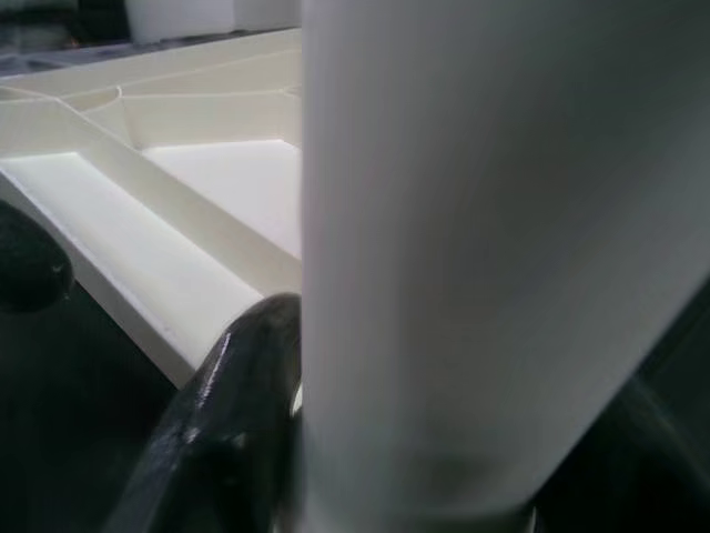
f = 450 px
Need the closer of the spot at pixel 670,149 and the spot at pixel 176,245 to the camera. Tell me briefly. Answer: The nearer one is the spot at pixel 670,149.
What depth would a depth sensor at the camera report for the spot at pixel 186,411? Tell me briefly. Answer: About 5.9 cm from the camera.
What's the length of the vector from the spot at pixel 351,454 to the spot at pixel 176,245? Tell me briefly. Answer: I'd say 14.3 cm.
Would you say the spot at pixel 586,202 lies more than 3 cm from where the camera is? Write 1 for yes and 0 for no. Answer: 1
If I'm looking through this camera, how far away is the spot at pixel 351,454? Tell me briefly. Answer: About 5.7 cm.
Let me know the depth of the spot at pixel 277,349. Tell me briefly. Answer: 6.7 cm or so.
please estimate depth for the spot at pixel 222,375
Tell me briefly. Answer: Maybe 6.2 cm.
Distance of the spot at pixel 277,349 relative to the spot at pixel 586,202? Tell me briefly. Answer: Estimated: 4.6 cm.
